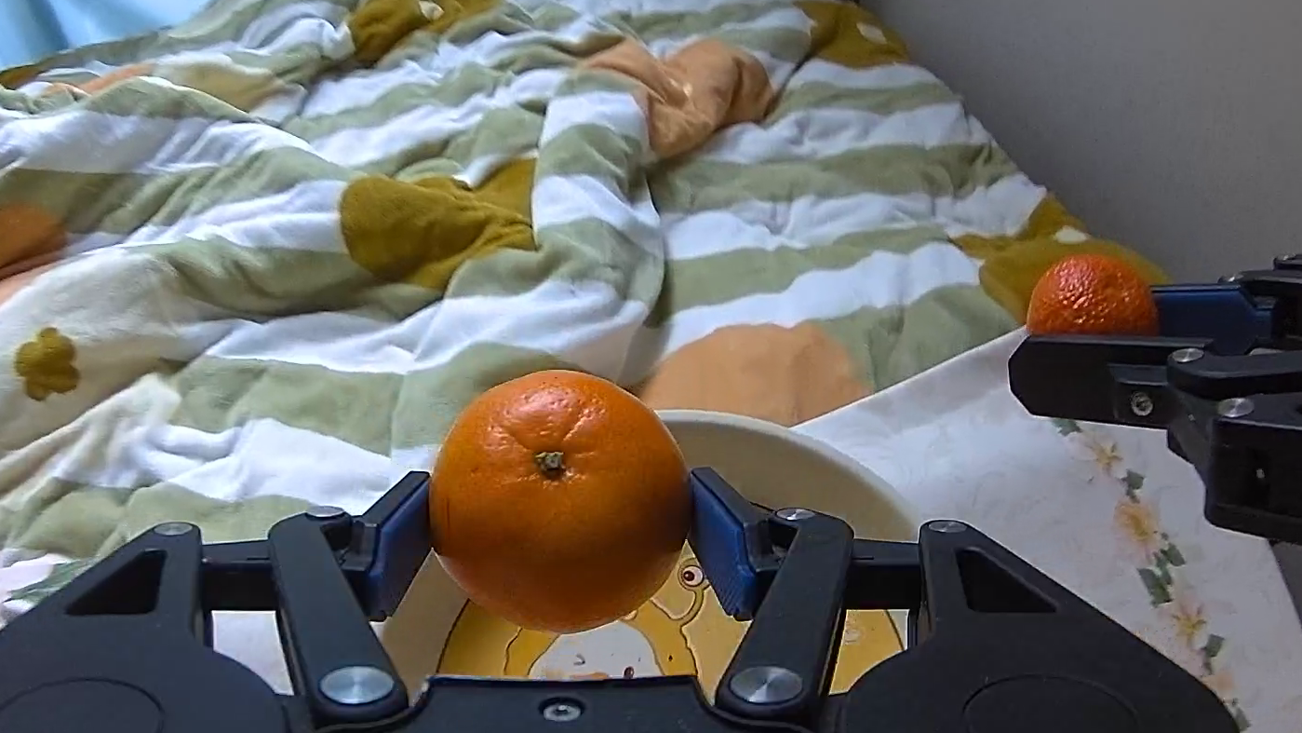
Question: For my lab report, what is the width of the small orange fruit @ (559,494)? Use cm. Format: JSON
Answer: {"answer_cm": 5.0}

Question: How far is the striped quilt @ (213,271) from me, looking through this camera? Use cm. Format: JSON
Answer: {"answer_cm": 53.4}

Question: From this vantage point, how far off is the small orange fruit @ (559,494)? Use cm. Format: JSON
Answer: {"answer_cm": 12.1}

